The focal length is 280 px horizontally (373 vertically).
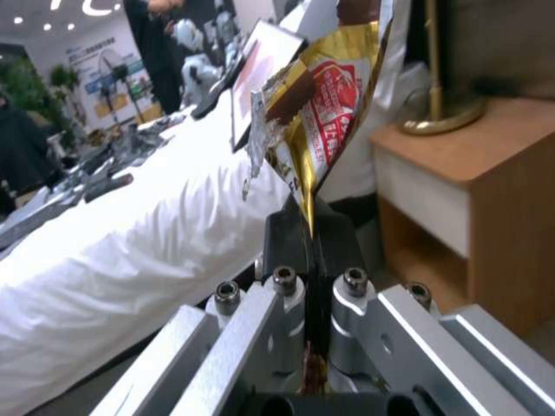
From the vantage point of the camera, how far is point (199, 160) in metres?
0.938

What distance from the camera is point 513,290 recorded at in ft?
2.354

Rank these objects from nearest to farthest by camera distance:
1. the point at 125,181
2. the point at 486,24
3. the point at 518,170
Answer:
the point at 518,170, the point at 486,24, the point at 125,181

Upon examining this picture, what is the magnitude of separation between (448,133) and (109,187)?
3.916 feet

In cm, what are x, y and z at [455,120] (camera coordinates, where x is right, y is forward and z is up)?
(47.3, 75.2, 17.7)

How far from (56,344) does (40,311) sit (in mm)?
90

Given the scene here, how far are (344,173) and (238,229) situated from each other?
39.3 cm

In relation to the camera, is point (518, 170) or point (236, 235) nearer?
point (518, 170)

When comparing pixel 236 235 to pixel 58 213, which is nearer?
pixel 236 235

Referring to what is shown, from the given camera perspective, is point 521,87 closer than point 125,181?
Yes

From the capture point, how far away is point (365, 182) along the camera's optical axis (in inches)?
38.98

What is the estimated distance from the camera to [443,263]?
100.2 centimetres

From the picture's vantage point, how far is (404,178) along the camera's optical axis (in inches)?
31.77

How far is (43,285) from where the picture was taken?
32.65 inches

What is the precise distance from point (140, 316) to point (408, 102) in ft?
3.318

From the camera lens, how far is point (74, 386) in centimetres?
95.6

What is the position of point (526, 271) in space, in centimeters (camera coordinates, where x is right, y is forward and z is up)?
(62.8, 70.9, -12.0)

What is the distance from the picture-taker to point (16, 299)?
82.5 centimetres

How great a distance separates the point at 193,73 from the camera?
265.7 centimetres

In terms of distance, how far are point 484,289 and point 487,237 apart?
0.367ft

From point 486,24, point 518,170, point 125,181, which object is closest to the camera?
point 518,170

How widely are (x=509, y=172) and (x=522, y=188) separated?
0.055 metres

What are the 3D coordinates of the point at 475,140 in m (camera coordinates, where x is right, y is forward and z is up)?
(0.474, 0.676, 0.122)
